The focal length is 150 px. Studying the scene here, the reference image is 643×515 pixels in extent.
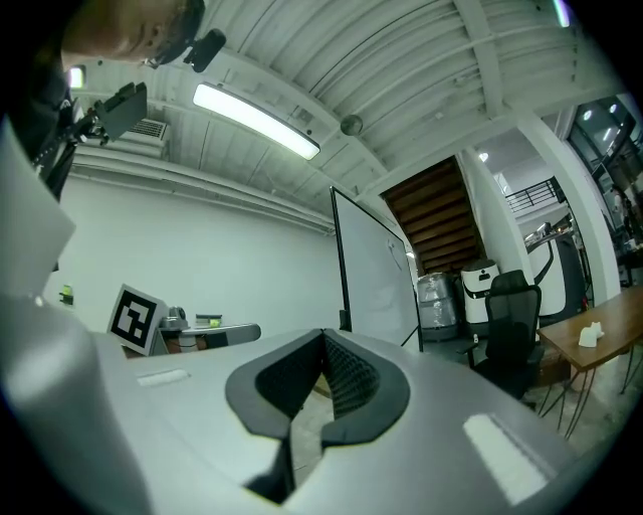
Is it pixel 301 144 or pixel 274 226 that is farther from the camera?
pixel 274 226

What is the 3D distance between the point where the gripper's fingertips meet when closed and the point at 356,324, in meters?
0.508

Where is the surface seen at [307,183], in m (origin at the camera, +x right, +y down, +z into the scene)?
(-0.226, -1.123, 2.224)

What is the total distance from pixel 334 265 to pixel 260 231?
5.355ft

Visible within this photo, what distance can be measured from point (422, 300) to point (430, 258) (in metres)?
1.075

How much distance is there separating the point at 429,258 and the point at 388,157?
2.135 metres

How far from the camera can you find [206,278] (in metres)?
1.595

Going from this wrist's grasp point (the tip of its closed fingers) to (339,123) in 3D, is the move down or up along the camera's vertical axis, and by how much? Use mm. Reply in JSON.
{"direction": "up", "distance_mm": 1317}

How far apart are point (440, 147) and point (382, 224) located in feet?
4.606

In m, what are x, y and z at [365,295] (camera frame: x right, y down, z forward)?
(0.191, 0.176, 0.651)

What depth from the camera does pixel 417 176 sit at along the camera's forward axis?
1.910 m

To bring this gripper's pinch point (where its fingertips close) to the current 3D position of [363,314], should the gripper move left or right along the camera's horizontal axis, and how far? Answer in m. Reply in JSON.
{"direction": "right", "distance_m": 0.177}

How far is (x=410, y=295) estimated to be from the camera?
47.02 inches

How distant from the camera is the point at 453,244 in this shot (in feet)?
7.831

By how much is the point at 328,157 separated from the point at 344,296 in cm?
189.8

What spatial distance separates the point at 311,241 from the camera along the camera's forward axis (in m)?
2.977

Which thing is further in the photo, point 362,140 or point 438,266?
point 438,266

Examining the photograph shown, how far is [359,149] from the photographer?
4.884 ft

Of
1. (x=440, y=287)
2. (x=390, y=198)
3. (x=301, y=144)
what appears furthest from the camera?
(x=390, y=198)

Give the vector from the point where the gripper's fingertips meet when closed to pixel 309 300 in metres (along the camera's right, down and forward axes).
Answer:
(-0.206, 0.704, 2.410)

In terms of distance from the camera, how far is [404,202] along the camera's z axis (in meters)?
2.289

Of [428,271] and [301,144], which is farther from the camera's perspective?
[428,271]

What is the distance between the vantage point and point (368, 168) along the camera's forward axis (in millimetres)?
1989

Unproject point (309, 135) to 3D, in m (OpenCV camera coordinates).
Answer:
(-0.142, -1.367, 1.455)

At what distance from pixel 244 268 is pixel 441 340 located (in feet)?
10.249

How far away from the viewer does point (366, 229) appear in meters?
0.863

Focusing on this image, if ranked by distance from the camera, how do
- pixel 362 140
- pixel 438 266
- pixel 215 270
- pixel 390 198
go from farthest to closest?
1. pixel 438 266
2. pixel 390 198
3. pixel 215 270
4. pixel 362 140
